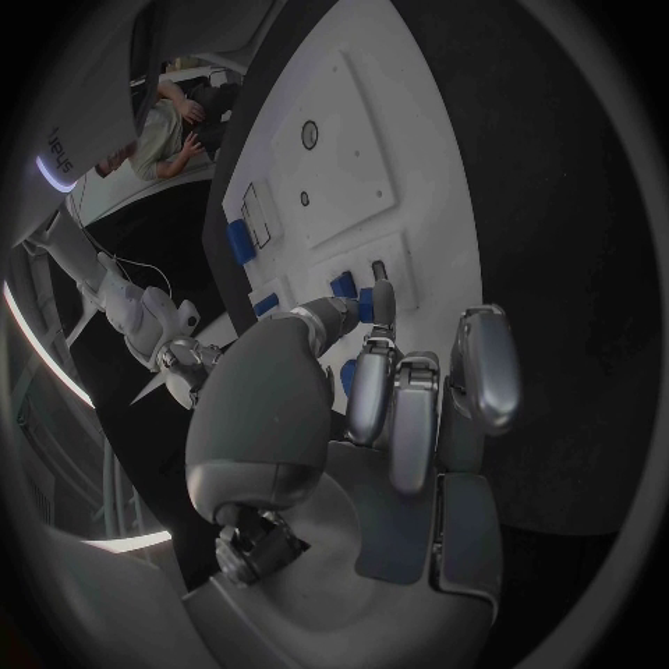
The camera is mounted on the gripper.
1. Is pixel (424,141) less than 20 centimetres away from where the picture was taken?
yes
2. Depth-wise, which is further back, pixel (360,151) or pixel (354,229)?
pixel (354,229)
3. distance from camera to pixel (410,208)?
11.9 centimetres
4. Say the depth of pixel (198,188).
105.9 centimetres
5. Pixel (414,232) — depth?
12.5 centimetres
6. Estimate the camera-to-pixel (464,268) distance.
11.1 centimetres
